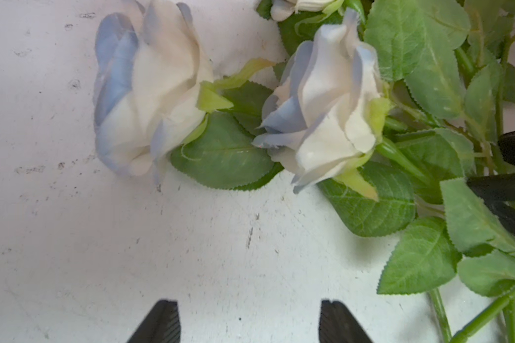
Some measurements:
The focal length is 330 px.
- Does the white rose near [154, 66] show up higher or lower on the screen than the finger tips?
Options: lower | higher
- higher
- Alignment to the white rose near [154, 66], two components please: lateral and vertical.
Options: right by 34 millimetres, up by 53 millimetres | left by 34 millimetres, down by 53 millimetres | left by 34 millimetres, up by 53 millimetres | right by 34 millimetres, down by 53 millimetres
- left by 34 millimetres, up by 53 millimetres
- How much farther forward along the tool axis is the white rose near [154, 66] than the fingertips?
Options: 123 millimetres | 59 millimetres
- 59 millimetres
